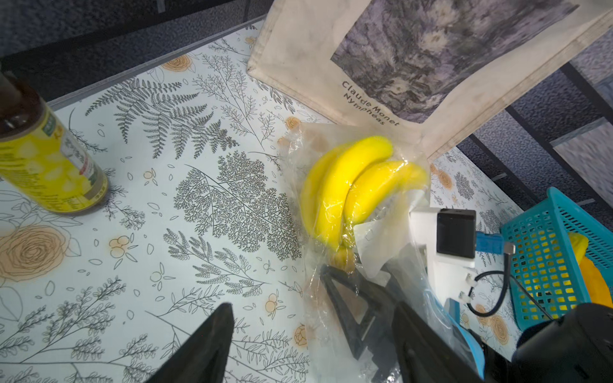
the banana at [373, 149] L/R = right
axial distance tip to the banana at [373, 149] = 17 cm
